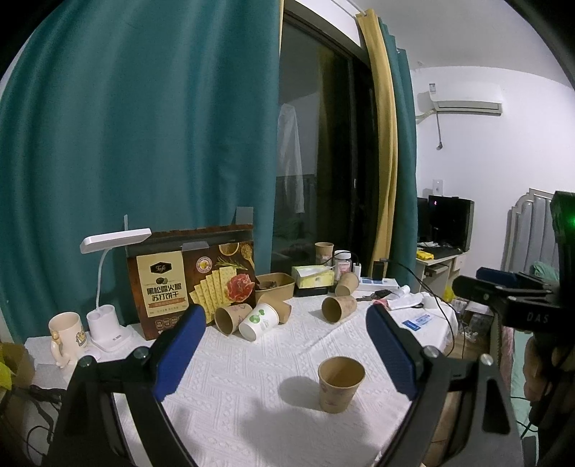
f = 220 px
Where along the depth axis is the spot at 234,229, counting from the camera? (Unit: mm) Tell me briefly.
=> In this image, the depth of the spot at 234,229 is roughly 554 millimetres.
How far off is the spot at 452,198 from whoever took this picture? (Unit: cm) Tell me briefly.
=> Measured from the camera, the spot at 452,198 is 151.9 centimetres away.
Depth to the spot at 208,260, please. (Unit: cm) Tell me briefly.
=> The depth of the spot at 208,260 is 51.7 centimetres.
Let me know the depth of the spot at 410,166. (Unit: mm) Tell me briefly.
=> The spot at 410,166 sits 1092 millimetres from the camera.
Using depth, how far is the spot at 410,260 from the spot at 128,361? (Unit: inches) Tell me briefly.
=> The spot at 410,260 and the spot at 128,361 are 53.6 inches apart.
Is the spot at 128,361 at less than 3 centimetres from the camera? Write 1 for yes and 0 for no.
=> 0
